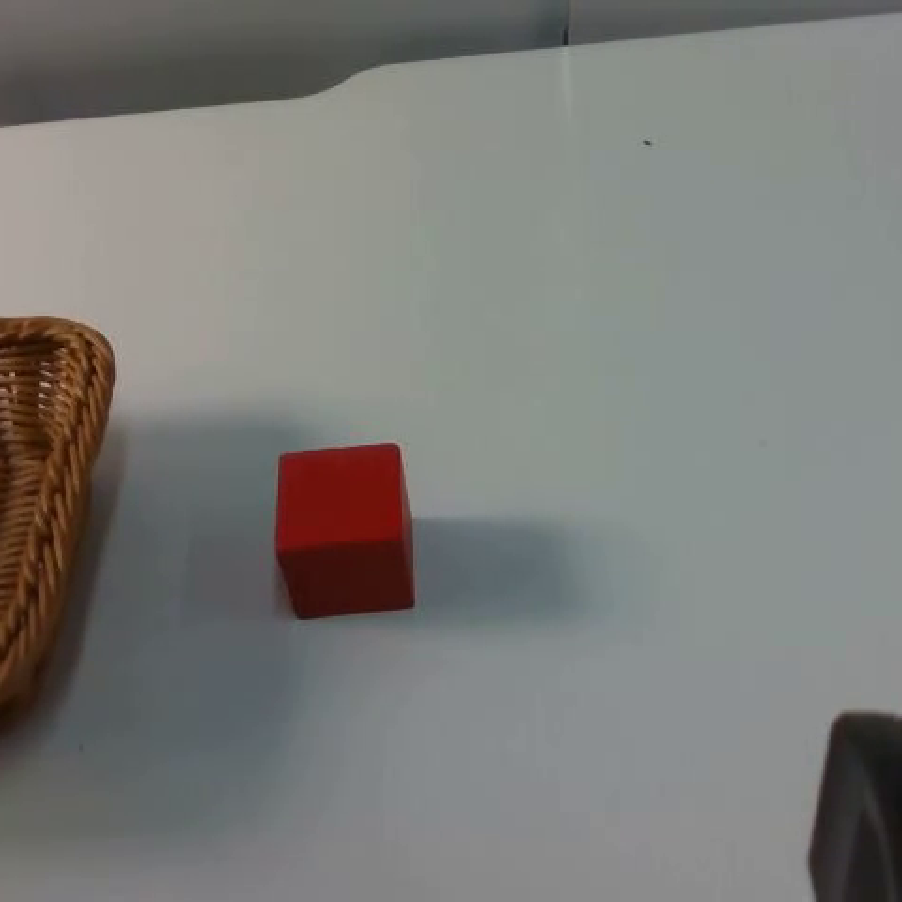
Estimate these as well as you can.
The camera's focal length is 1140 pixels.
Tell me the width of the cube in the real world. Use a full sentence.
The cube is roughly 0.051 m across.
Tell me the distance from the viewpoint to the cube. Use a full sentence.
Judging by eye, the cube is 0.433 m from the camera.
